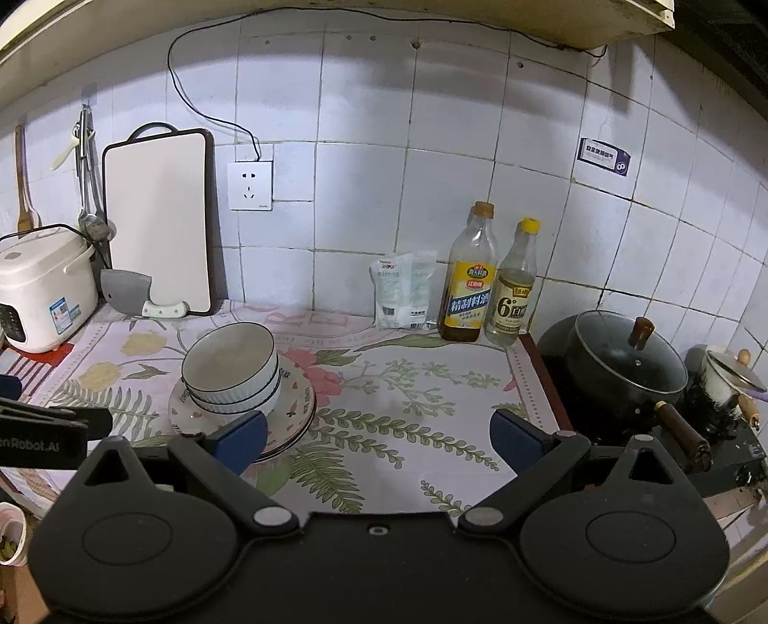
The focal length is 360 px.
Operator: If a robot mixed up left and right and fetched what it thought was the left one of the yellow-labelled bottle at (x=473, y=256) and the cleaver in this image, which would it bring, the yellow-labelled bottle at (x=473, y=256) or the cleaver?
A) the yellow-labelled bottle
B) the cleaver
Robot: A
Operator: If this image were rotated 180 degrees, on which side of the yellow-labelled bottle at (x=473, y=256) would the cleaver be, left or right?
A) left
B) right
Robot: B
